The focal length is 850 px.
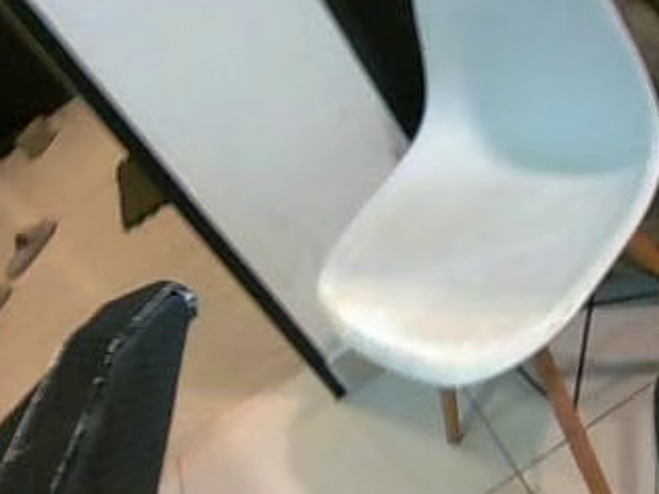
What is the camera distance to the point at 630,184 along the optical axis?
0.903 metres

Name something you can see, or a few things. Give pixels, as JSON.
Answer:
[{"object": "white chair", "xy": [522, 169]}]

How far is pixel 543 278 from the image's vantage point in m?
0.895

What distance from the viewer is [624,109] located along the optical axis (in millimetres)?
907

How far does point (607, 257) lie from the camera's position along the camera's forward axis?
2.833 feet

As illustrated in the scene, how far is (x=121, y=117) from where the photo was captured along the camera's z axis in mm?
1163

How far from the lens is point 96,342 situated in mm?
93

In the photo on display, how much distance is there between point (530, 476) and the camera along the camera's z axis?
113.8cm
